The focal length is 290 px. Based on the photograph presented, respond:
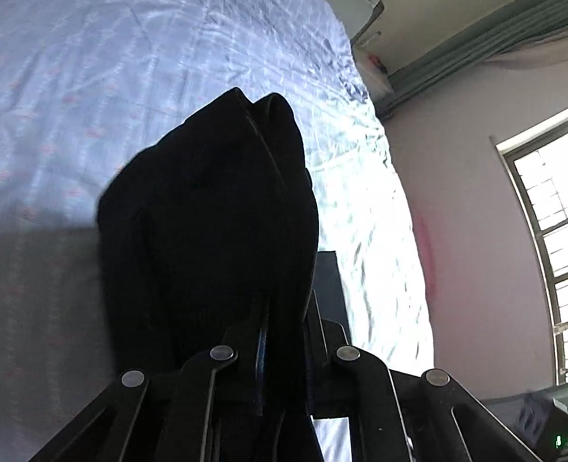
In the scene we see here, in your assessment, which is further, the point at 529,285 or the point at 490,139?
the point at 490,139

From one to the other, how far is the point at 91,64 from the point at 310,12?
0.984 m

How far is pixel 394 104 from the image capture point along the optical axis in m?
1.801

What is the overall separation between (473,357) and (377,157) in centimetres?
121.6

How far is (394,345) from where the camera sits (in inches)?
22.93

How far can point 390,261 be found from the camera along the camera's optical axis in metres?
0.690

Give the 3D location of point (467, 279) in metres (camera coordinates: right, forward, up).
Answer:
(0.999, 1.349, -0.272)

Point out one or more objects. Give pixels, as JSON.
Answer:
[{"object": "green light", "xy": [558, 441]}, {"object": "dark fabric", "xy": [217, 211]}]

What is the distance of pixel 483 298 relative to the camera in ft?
4.112

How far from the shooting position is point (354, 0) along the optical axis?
117.2 centimetres

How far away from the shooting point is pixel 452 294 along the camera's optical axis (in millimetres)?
1399

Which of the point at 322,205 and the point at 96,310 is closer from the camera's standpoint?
the point at 96,310

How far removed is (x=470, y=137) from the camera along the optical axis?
56.82 inches

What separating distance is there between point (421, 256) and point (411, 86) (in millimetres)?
1132

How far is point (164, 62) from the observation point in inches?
16.07

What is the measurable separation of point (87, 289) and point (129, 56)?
366 mm

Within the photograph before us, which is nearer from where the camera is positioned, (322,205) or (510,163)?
(322,205)

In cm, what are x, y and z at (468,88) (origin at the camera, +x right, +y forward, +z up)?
(121.0, 145.6, 92.0)
